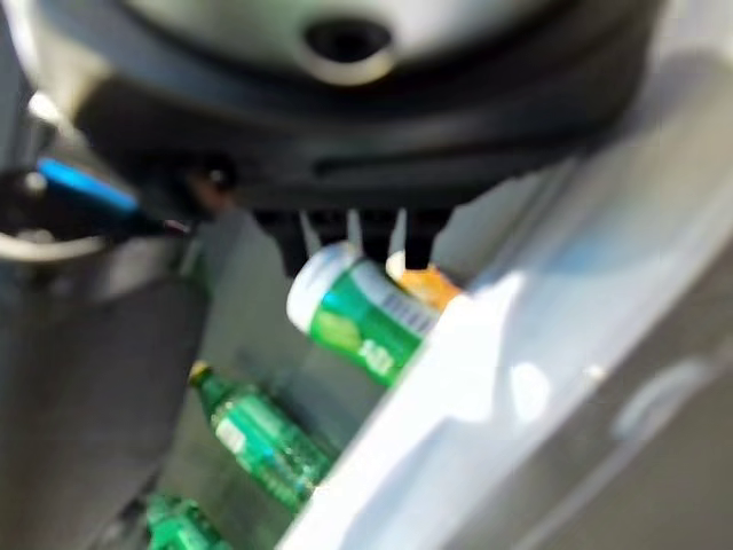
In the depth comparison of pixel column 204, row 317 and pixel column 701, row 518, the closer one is pixel column 204, row 317.
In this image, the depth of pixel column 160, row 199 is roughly 5.8 cm.
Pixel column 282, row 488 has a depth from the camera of 32.8 cm.
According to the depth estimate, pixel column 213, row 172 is 5.9 cm from the camera.
